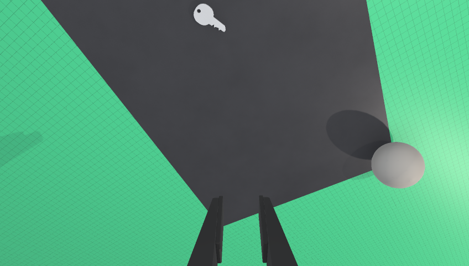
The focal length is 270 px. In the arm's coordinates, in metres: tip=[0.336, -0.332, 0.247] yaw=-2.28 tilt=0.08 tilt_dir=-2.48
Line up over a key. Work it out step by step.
Key: at (207, 16)
Going straight down, the gripper lands at: (221, 47)
Error right in the image ≈ -0.014 m
Error up in the image ≈ 0.035 m
Image right, in the arm's axes = (cos(yaw), sin(yaw)) = (cos(-2.28), sin(-2.28)) = (-0.651, -0.759)
Image up, in the arm's axes = (-sin(yaw), cos(yaw)) = (0.759, -0.651)
Move = error right × image right + error up × image up = -0.014 × (-0.651, -0.759) + 0.035 × (0.759, -0.651) = (0.036, -0.012) m
Goal = tip + move = (0.336, -0.332) + (0.036, -0.012) = (0.372, -0.344) m
Length of the move = √(0.036² + (-0.012)²) = 0.038 m
Lined up before the move (within 0.02 m)? 0.038 ≥ 0.02, so no
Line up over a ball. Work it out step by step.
Ball: at (397, 165)
Going straight down, the gripper lands at: (221, 47)
Error right in the image ≈ 0.229 m
Error up in the image ≈ -0.152 m
Image right, in the arm's axes = (cos(yaw), sin(yaw)) = (cos(-2.28), sin(-2.28)) = (-0.651, -0.759)
Image up, in the arm's axes = (-sin(yaw), cos(yaw)) = (0.759, -0.651)
Move = error right × image right + error up × image up = 0.229 × (-0.651, -0.759) + (-0.152) × (0.759, -0.651) = (-0.264, -0.075) m
Goal = tip + move = (0.336, -0.332) + (-0.264, -0.075) = (0.072, -0.407) m
Length of the move = √((-0.264)² + (-0.075)²) = 0.274 m
Lined up before the move (within 0.02 m)? 0.274 ≥ 0.02, so no
